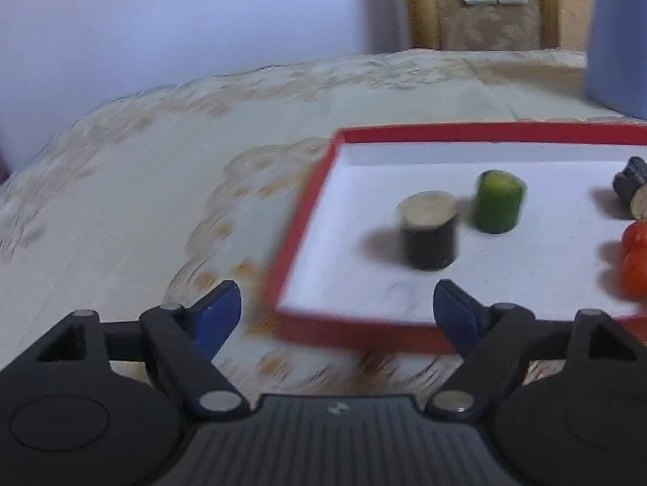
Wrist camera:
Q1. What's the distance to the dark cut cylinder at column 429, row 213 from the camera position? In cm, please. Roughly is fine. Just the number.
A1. 21

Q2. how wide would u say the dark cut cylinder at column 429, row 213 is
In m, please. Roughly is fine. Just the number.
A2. 0.03

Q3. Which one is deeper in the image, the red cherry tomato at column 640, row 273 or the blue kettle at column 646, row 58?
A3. blue kettle

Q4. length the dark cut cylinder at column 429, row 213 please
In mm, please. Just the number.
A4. 45

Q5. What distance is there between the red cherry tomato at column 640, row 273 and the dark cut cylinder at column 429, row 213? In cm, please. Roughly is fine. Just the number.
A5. 13

